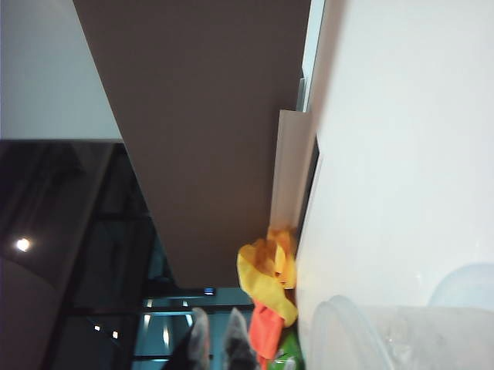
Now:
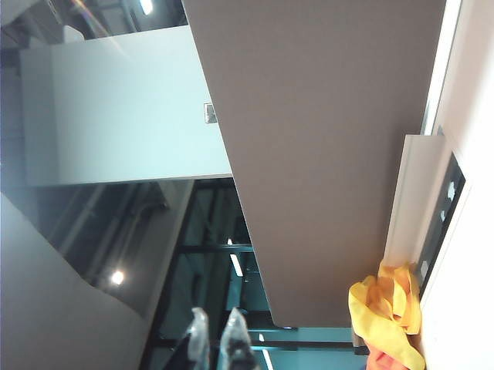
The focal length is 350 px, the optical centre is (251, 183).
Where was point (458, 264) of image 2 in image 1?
[314, 226]
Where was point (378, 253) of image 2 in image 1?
[267, 218]
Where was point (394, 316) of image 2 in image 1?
[276, 273]
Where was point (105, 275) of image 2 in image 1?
[10, 242]
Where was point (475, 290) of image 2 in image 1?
[321, 247]
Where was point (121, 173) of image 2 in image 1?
[25, 132]
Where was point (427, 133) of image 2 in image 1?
[301, 111]
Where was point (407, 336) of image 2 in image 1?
[285, 290]
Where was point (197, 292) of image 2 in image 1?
[117, 261]
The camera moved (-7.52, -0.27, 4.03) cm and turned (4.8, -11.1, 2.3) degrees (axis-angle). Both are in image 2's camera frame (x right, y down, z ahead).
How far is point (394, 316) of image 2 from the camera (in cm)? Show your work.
Same point in image 1: (276, 273)
Lens distortion: small
Without the rotation = (276, 273) rotated by (-4.8, 11.1, -2.3) degrees = (352, 306)
Parallax in x = 352 - 394 = -42 px
Pixels from centre = 352 - 251 = 101 px
Depth = (focal length · move right - pixels from centre · move ahead) / parallax = (350 · (-7.52) - 101 · 4.03) / (-42) = (-2632 - 407.03) / (-42) = -3039.03 / (-42) = 72.4 cm
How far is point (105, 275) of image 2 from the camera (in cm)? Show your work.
Same point in image 1: (10, 242)
Lens distortion: small
Without the rotation = (10, 242) rotated by (-4.8, 11.1, -2.3) degrees = (99, 273)
Parallax in x = 99 - 105 = -6 px, too small to triangulate
Depth ≈ 332.0 cm
